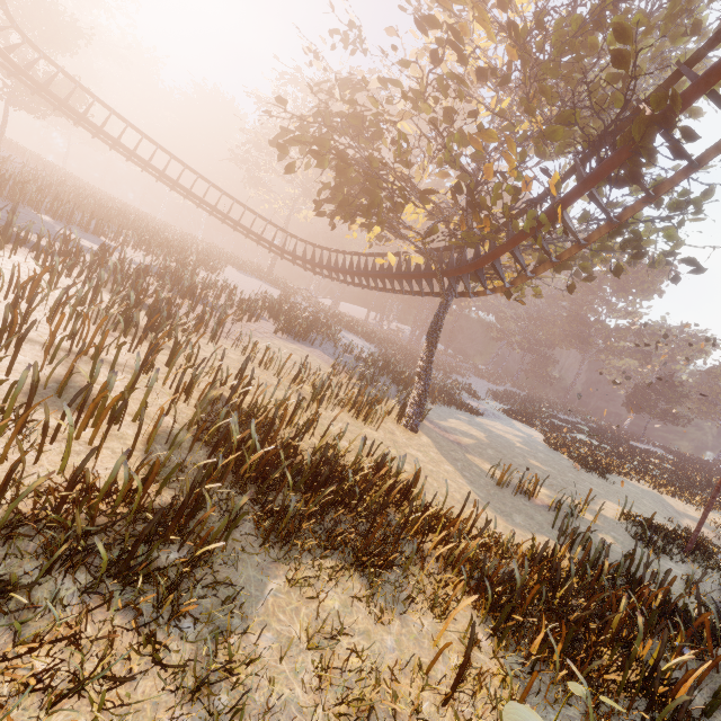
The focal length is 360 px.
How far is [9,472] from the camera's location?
406cm

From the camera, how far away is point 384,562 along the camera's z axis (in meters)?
6.73

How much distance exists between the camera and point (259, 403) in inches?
412

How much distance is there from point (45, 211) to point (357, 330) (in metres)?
27.6

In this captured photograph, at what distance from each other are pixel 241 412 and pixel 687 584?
13.5 meters

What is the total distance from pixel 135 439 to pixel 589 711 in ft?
25.3

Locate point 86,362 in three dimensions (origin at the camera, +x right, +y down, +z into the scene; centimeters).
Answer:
(-594, 4, 781)

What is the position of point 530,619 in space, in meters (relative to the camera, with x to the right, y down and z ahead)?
(3.26, 4.97, 6.93)

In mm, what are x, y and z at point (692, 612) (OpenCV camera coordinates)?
(7478, 5675, 8125)

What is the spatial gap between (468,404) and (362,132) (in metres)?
22.1

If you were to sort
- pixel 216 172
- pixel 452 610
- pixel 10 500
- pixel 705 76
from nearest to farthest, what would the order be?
pixel 10 500 → pixel 452 610 → pixel 705 76 → pixel 216 172

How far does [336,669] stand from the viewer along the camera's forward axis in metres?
4.68

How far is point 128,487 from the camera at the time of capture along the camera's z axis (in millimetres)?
4762

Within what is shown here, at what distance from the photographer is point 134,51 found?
6450 centimetres

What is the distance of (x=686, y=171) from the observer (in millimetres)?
8609

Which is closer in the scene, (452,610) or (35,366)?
(35,366)

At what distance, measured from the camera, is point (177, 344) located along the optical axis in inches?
366

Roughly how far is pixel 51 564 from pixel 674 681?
418 inches

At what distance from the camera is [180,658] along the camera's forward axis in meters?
3.68

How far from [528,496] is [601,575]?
5.14m

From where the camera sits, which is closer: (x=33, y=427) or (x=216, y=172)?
(x=33, y=427)

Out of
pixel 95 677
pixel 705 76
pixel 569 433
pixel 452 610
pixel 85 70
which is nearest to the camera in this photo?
pixel 95 677
